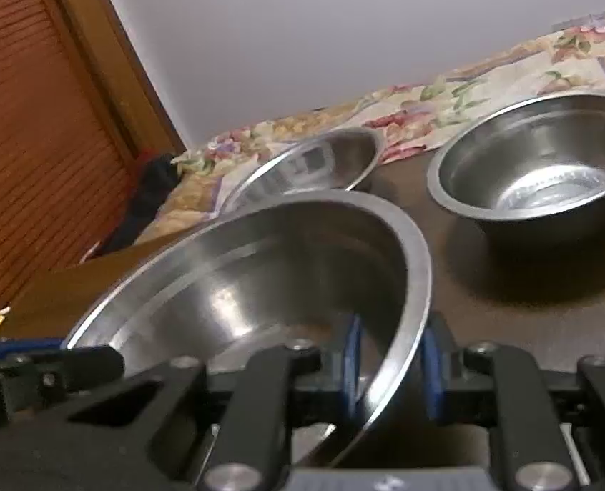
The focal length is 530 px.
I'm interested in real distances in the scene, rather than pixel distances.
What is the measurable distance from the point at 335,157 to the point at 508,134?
0.477ft

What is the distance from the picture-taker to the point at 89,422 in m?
0.078

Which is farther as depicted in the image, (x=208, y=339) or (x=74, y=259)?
(x=74, y=259)

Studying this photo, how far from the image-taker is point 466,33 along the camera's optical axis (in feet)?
6.341

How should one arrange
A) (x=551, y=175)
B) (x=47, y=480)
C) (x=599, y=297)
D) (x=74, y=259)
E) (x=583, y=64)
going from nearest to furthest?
(x=47, y=480) → (x=599, y=297) → (x=551, y=175) → (x=583, y=64) → (x=74, y=259)

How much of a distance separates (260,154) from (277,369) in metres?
1.373

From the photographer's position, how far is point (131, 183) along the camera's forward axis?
1.473 metres

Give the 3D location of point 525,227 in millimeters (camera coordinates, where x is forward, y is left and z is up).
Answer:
(229, -102, 7)

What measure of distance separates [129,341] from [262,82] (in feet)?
7.330

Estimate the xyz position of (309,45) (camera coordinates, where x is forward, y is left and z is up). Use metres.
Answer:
(2.143, -0.012, 0.849)

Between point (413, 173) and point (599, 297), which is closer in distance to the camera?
point (599, 297)

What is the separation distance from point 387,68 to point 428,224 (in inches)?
76.84

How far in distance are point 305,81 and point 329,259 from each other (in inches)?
85.42

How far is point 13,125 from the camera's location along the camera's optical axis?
3.683ft

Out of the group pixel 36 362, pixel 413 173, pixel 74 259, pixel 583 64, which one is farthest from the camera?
pixel 74 259

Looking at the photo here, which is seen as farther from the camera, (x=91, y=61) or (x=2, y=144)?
(x=91, y=61)

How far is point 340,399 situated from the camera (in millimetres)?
99

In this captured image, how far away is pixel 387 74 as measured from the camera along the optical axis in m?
2.131

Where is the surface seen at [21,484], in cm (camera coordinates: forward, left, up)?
(5.5, 3.7, -3.1)

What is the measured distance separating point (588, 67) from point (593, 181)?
3.119 feet

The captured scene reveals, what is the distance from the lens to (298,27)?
2.107 meters

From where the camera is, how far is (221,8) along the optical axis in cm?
214.3

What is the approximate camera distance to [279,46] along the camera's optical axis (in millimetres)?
2180
